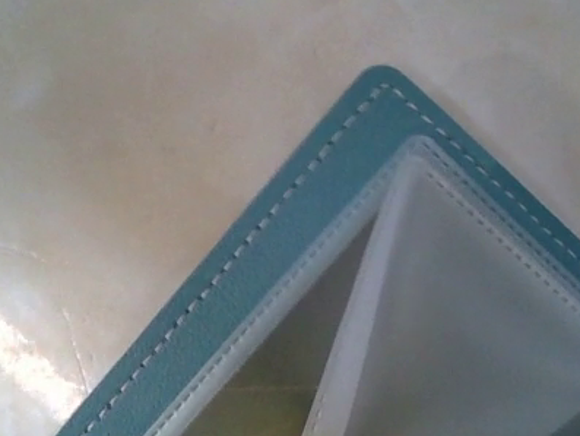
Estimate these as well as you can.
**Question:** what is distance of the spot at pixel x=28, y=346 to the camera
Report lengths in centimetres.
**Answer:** Its depth is about 9.8 cm.

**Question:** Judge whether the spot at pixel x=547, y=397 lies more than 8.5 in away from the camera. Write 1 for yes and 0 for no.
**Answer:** 0

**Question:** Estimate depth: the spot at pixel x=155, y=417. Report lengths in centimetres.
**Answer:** It's roughly 9.7 cm from the lens.

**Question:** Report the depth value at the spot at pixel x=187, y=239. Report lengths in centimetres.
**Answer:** Estimated at 9.9 cm.

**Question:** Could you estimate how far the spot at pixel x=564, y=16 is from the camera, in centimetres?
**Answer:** Approximately 10.1 cm.

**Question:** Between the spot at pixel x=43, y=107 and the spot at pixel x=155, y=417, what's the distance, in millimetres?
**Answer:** The distance is about 55 mm.

